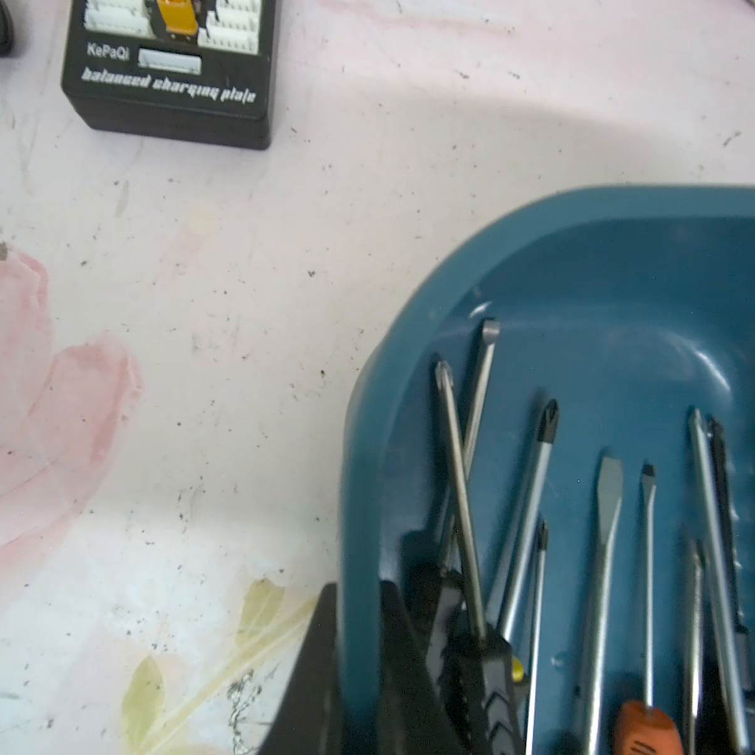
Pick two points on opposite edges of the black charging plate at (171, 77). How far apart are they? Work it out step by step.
True size ≈ 6.9 cm
Opposite edges: (64, 59), (273, 75)
Size in pixels = √((273 − 64)² + (75 − 59)²) = 210 px
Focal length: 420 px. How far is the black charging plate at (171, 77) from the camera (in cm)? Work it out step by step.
Depth = focal length × true size ÷ size in pixels = 420 × 6.9 ÷ 210 = 13.8 cm
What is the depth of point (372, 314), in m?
0.159
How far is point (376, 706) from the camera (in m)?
0.068
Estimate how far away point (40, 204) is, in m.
0.152
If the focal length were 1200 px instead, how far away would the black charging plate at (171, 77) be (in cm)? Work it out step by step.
Depth = focal length × true size ÷ size in pixels = 1200 × 6.9 ÷ 210 = 39.4 cm
